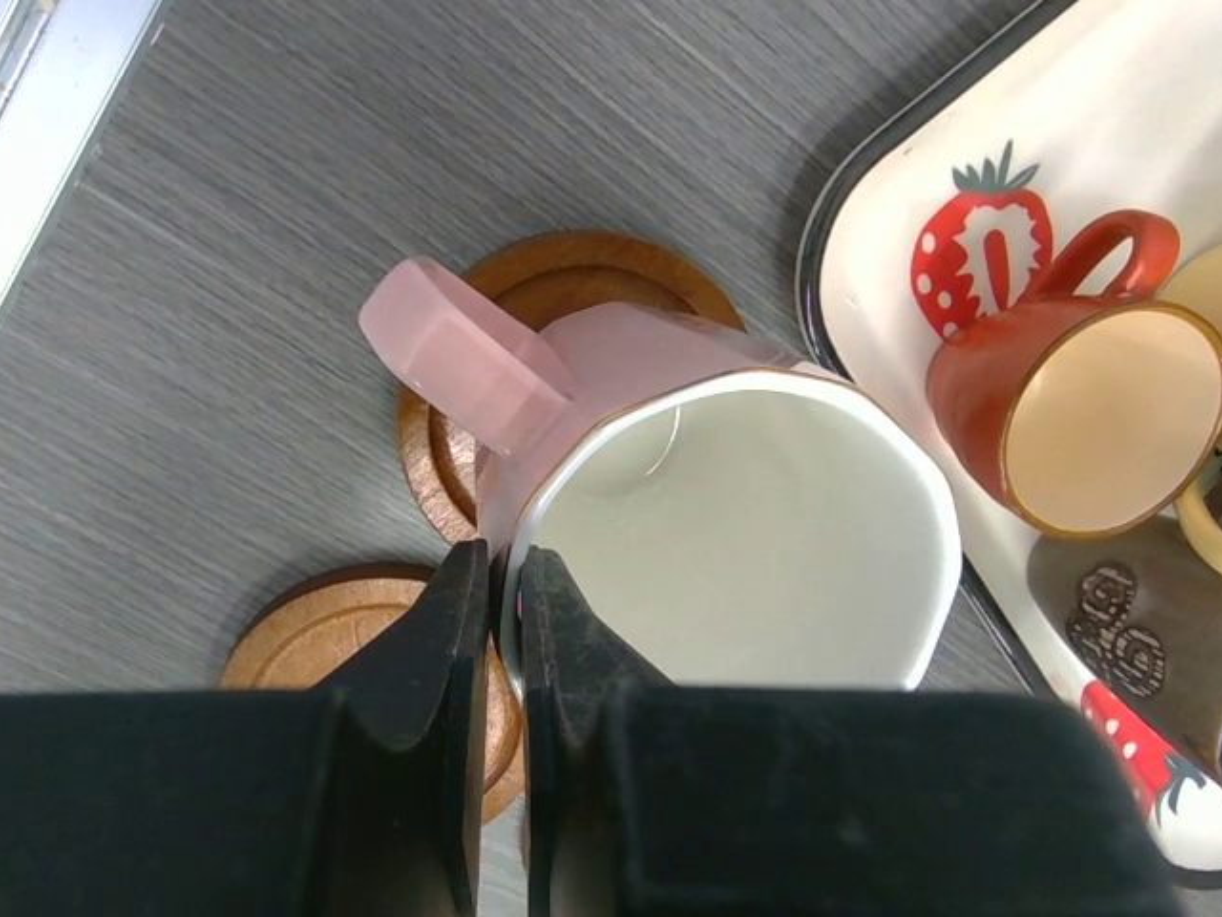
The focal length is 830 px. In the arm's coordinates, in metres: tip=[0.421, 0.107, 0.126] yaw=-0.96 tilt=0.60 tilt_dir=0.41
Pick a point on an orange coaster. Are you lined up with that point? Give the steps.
Orange coaster: at (564, 272)
Spot straight below the gripper: (458, 431)
Gap right in the image ≈ 0.031 m
Gap up in the image ≈ 0.046 m
Image right, in the arm's axes = (cos(yaw), sin(yaw)) = (cos(-0.96), sin(-0.96)) = (0.574, -0.819)
Image up, in the arm's axes = (-sin(yaw), cos(yaw)) = (0.819, 0.574)
Move = gap right × image right + gap up × image up = 0.031 × (0.574, -0.819) + 0.046 × (0.819, 0.574) = (0.055, 0.001) m
New position = tip + move = (0.421, 0.107) + (0.055, 0.001) = (0.476, 0.108) m
Length of the move = √(0.055² + 0.001²) = 0.055 m
Lined up (within 0.02 m)? 0.055 ≥ 0.02, so no
